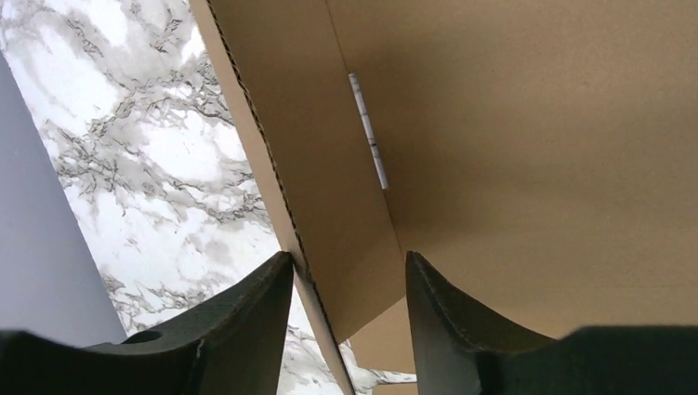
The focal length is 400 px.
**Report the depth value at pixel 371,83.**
About 19.4 cm.

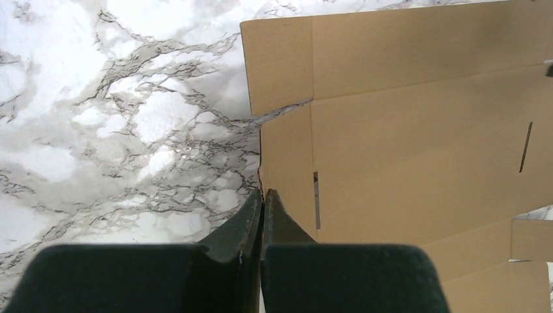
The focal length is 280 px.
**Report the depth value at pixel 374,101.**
About 23.7 cm.

